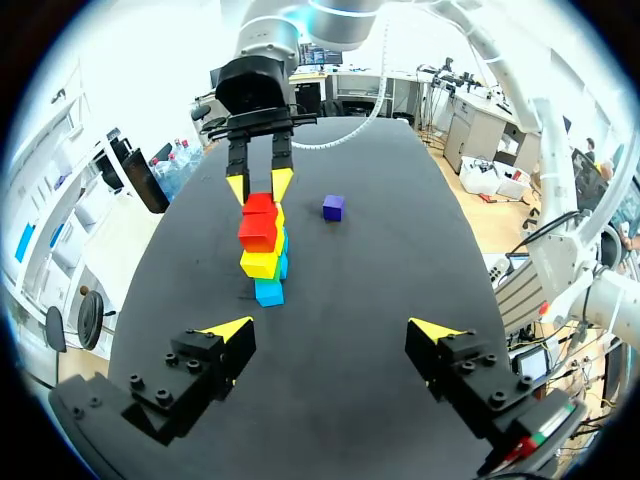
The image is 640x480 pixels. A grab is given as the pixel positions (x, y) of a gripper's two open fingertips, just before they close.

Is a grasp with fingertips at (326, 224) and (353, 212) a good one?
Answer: No

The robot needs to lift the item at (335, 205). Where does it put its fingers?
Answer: [[320, 209], [349, 213]]

